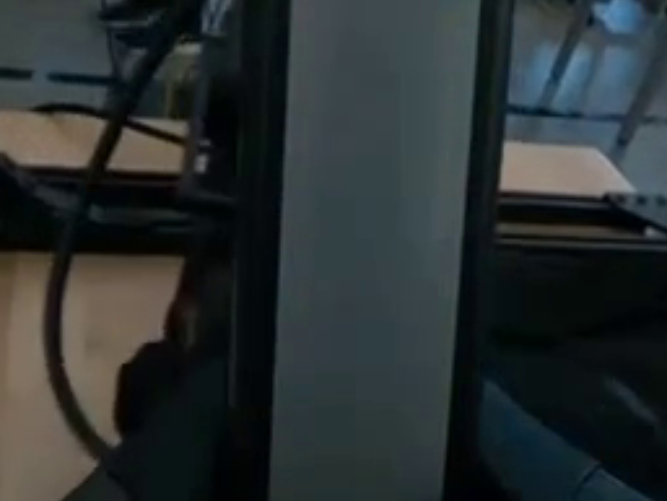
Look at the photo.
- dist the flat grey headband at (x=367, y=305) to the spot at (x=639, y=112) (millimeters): 3284
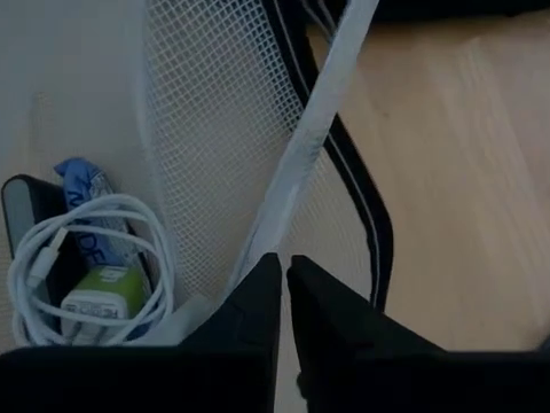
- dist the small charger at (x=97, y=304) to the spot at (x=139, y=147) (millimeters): 106
